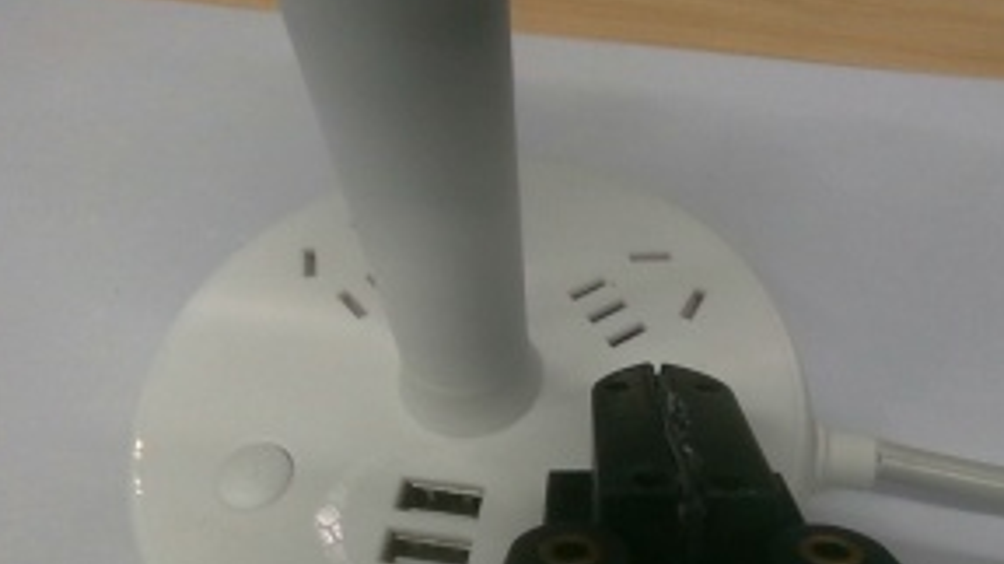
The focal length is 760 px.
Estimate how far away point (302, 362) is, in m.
0.134
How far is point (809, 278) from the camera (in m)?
0.188
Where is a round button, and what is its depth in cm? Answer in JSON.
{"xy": [253, 478], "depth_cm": 12.3}
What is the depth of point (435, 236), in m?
0.094
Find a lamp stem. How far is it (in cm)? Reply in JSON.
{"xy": [418, 183], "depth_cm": 8.7}
